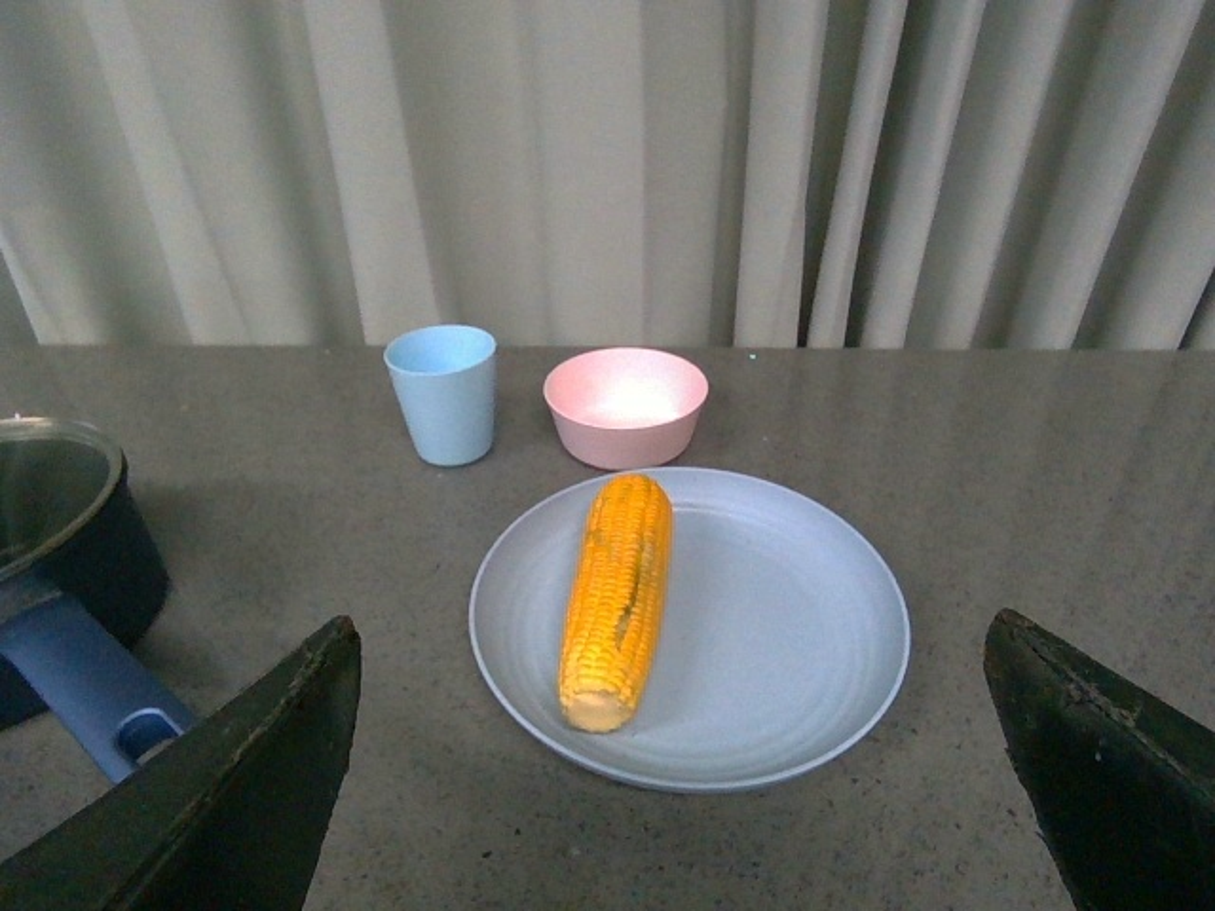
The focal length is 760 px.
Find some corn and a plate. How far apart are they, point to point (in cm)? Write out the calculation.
Corn: at (614, 615), depth ≈ 35.9 cm
Plate: at (786, 627), depth ≈ 41.0 cm
Difference across the image ≈ 9.5 cm
Depth difference = 41.0 - 35.9 = 5.1 cm
Distance = √(difference across the image² + depth difference²) = √(9.5² + 5.1²) = 10.8 cm
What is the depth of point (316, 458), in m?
0.569
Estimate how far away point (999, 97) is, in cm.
58.3
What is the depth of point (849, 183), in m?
0.618
